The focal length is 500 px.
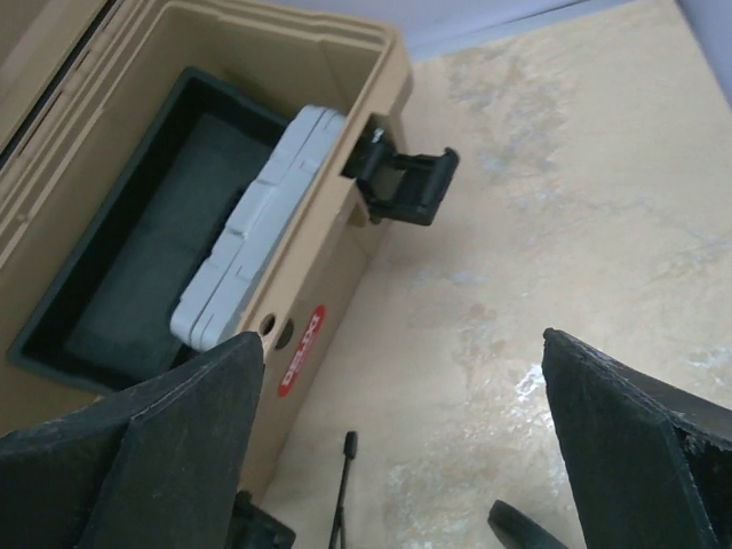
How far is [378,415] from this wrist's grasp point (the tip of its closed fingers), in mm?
301

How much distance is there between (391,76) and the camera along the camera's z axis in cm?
33.3

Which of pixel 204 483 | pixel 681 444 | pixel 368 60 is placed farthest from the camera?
pixel 368 60

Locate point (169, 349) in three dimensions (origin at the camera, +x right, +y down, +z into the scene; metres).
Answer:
(-0.166, 0.064, 0.435)

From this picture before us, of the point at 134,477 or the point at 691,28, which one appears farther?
the point at 691,28

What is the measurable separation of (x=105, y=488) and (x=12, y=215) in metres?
0.378

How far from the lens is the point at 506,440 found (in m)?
0.400

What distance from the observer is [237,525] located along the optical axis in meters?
0.302

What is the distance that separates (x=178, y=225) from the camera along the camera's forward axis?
0.465m

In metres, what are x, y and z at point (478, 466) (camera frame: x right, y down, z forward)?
(0.093, 0.157, 0.399)

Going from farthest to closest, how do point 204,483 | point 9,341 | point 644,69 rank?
1. point 644,69
2. point 9,341
3. point 204,483

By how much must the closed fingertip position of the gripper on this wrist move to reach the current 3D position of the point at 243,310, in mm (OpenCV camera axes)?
(-90, -5, 185)

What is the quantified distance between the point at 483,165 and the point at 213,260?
0.281 m

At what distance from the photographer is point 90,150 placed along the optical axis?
1.328 ft

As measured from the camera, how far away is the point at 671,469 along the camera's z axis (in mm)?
73

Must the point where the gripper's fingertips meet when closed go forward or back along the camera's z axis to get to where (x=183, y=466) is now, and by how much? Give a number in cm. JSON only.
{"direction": "back", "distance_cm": 5.0}

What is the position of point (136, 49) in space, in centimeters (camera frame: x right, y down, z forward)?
(-18.3, -18.0, 41.2)

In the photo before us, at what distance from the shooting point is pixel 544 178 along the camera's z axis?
466 mm

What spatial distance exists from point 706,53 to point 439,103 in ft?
0.903

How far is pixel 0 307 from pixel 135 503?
379mm

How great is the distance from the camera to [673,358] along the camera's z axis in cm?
38.7

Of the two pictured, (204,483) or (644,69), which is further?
(644,69)

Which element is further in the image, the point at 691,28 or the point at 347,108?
the point at 691,28

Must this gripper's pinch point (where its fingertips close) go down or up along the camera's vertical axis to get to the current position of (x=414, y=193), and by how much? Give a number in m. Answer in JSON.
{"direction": "up", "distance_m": 0.082}

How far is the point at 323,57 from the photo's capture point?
385 mm

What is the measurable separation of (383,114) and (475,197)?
18.1 cm

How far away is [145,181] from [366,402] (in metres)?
0.273
